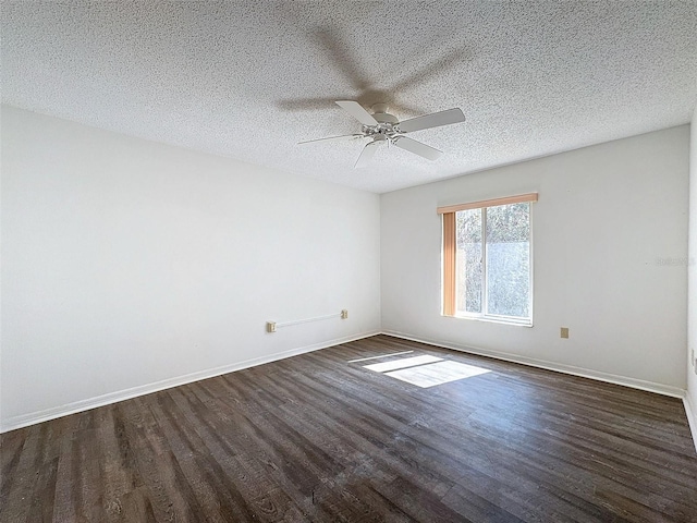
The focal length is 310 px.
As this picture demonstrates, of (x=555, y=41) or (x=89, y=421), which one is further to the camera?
(x=89, y=421)

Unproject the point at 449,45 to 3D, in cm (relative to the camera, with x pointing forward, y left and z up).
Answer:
(171, -55, 118)

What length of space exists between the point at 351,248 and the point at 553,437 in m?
3.39

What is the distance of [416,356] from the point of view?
158 inches

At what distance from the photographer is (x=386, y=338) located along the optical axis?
4973 millimetres

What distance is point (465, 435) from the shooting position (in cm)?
221

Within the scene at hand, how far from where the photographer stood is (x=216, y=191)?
3.49 meters

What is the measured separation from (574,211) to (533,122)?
1.27m

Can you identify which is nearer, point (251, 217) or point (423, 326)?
point (251, 217)

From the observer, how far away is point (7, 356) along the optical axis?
2.36 meters

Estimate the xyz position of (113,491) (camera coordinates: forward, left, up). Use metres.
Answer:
(1.71, 1.28, -1.25)

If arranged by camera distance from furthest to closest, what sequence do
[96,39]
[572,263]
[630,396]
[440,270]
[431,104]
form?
[440,270] → [572,263] → [630,396] → [431,104] → [96,39]

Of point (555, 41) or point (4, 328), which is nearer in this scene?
point (555, 41)

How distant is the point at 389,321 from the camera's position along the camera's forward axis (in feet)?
17.1

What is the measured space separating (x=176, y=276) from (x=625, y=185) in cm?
453

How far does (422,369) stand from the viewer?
3541mm

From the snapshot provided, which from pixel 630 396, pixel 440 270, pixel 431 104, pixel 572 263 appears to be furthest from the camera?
pixel 440 270

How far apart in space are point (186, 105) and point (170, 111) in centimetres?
22

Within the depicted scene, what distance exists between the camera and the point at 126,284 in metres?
2.90

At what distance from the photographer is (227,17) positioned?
1526 mm

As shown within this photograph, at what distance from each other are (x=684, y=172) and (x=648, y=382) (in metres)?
1.92

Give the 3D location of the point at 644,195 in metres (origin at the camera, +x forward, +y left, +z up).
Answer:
(2.93, -2.77, 0.62)

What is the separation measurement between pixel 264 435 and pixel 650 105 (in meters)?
3.78
